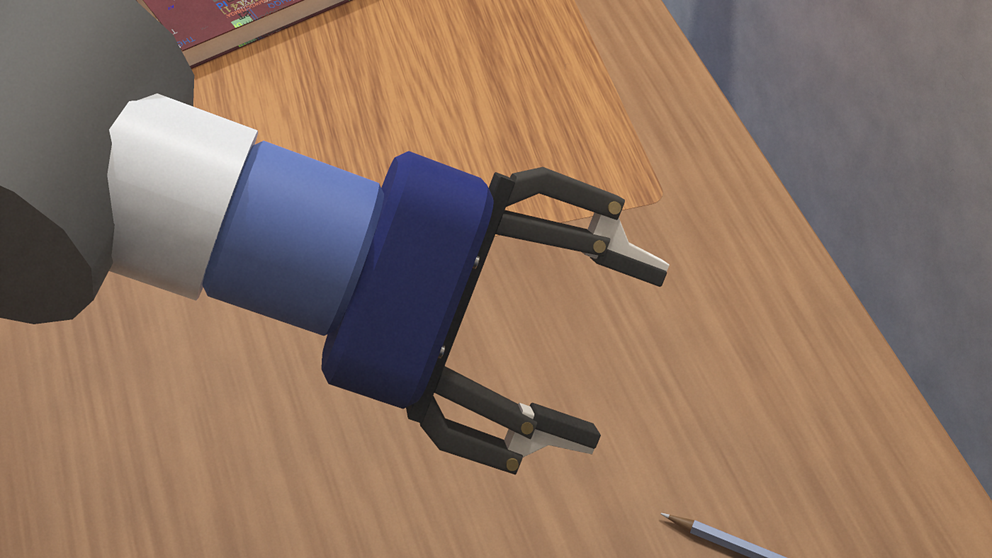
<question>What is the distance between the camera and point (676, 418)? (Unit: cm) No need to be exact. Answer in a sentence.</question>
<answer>The camera depth at point (676, 418) is 64 centimetres.</answer>
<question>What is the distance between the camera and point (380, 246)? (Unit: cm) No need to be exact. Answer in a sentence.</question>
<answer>The camera depth at point (380, 246) is 43 centimetres.</answer>
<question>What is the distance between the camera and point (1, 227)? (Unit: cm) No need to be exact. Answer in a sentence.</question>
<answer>The camera depth at point (1, 227) is 39 centimetres.</answer>
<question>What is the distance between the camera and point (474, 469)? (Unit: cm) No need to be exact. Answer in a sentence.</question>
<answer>The camera depth at point (474, 469) is 62 centimetres.</answer>
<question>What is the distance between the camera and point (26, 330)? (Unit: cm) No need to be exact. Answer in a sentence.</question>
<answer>The camera depth at point (26, 330) is 67 centimetres.</answer>
